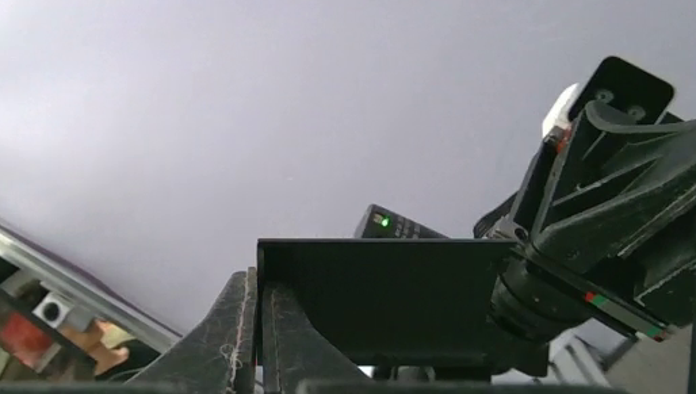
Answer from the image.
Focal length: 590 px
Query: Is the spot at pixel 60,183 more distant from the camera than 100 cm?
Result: No
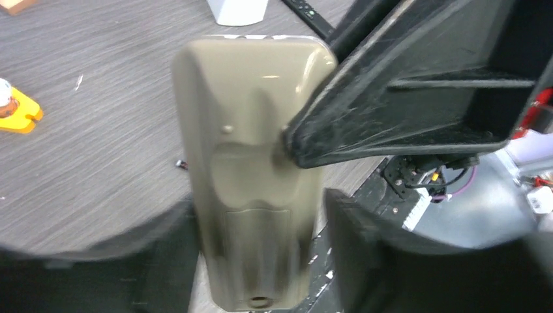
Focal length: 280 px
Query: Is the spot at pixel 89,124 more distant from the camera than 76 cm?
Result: No
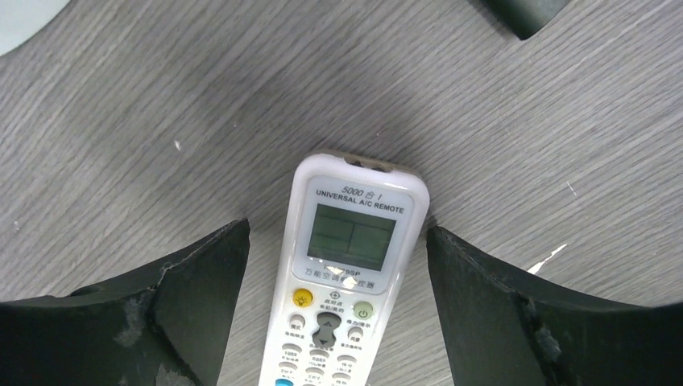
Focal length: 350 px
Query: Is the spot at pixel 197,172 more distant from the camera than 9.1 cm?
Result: Yes
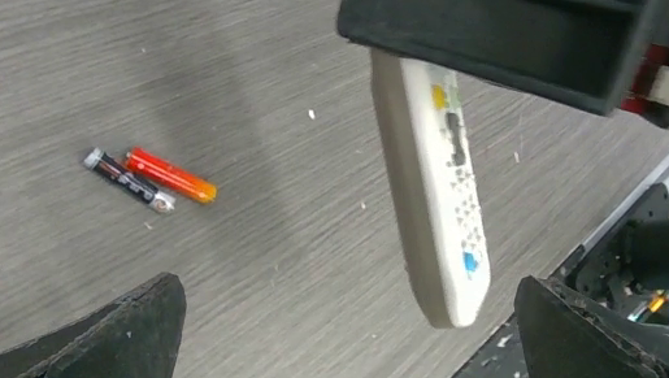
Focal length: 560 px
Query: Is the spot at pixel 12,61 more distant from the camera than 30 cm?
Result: No
